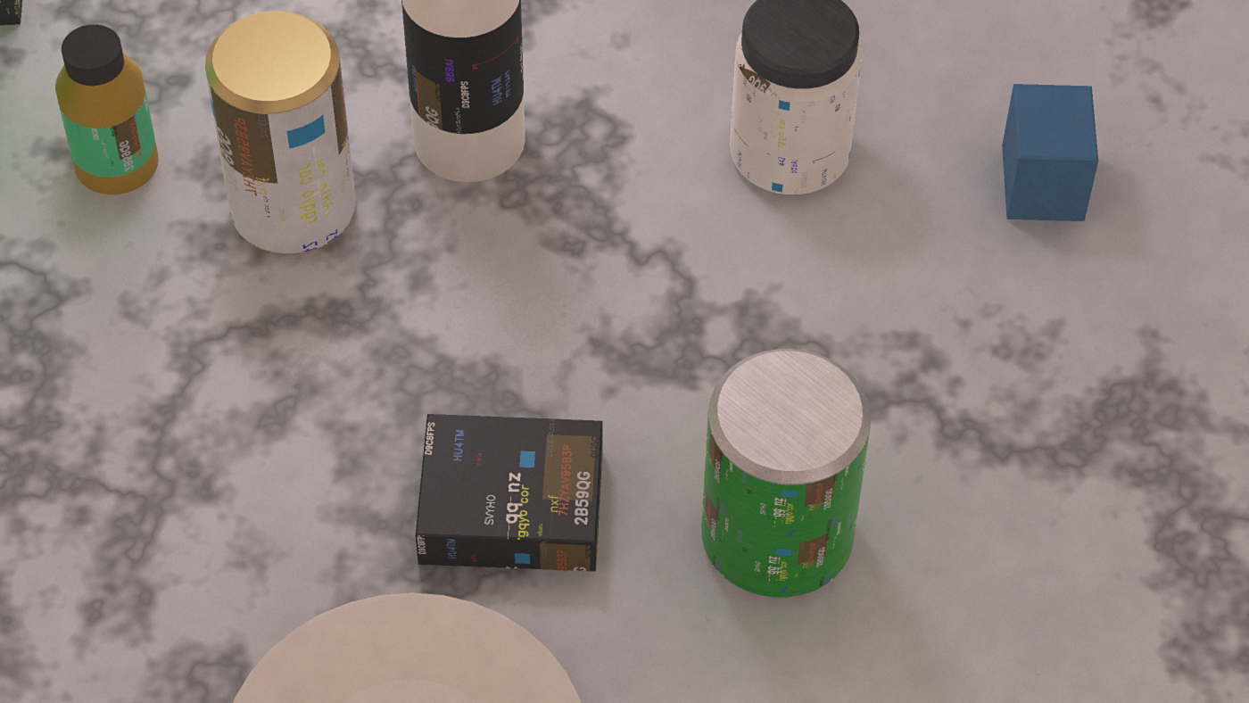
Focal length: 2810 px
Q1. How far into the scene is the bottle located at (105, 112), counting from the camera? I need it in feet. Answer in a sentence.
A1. The z-distance from the camera to the bottle located at (105, 112) is 4.7 feet.

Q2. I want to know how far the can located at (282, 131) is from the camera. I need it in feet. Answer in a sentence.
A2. The camera depth at the can located at (282, 131) is 4.5 feet.

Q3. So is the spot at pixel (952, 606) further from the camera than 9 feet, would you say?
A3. No

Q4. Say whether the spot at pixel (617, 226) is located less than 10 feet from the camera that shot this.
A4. Yes

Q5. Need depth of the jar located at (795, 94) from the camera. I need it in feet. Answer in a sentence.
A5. From the lens, the jar located at (795, 94) is about 4.6 feet away.

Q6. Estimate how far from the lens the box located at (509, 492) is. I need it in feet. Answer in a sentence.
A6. The box located at (509, 492) is at a depth of 4.4 feet.

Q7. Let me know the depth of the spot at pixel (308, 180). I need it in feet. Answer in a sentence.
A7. In camera coordinates, the spot at pixel (308, 180) has a depth of 4.6 feet.

